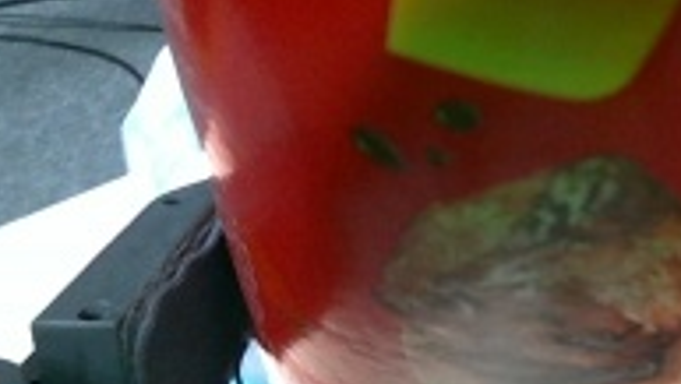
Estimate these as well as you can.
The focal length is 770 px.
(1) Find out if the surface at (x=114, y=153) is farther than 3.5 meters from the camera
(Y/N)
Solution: N.
